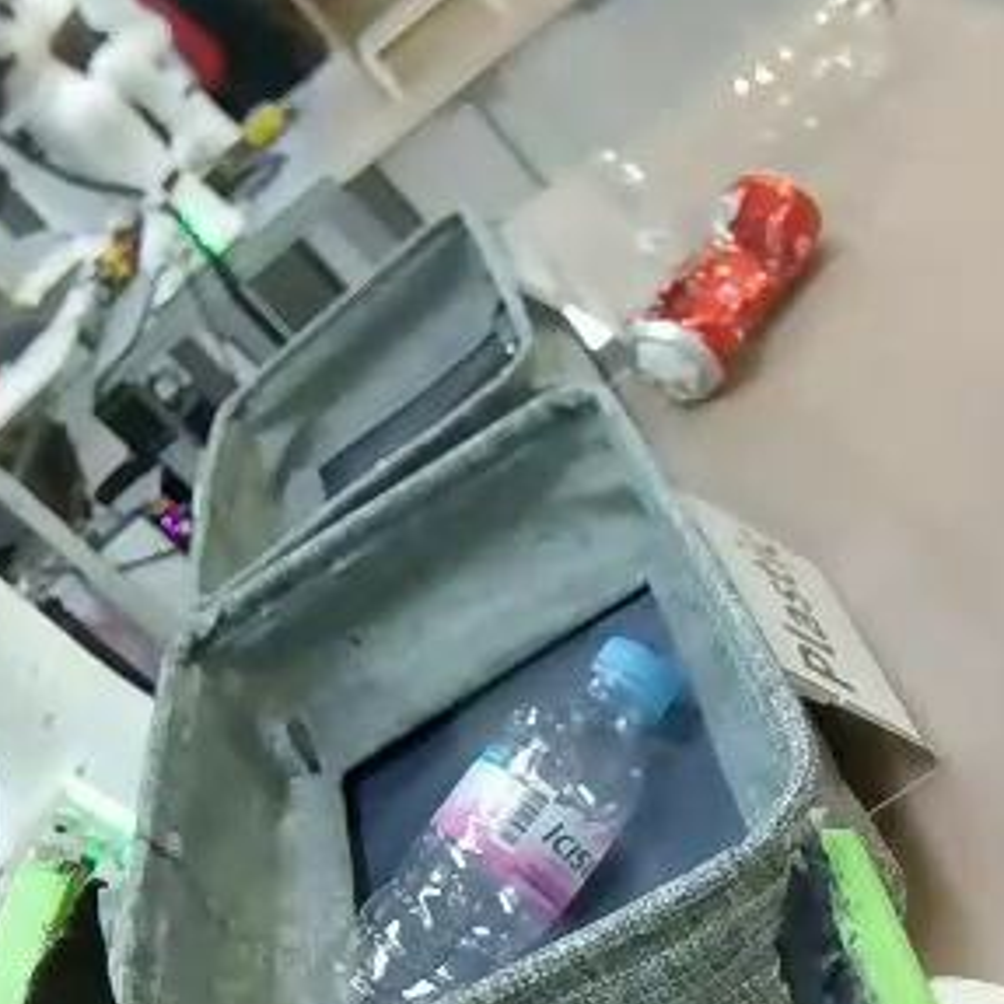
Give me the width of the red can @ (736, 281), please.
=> Roughly 5.0cm
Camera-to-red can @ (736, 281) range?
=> Roughly 59.5cm
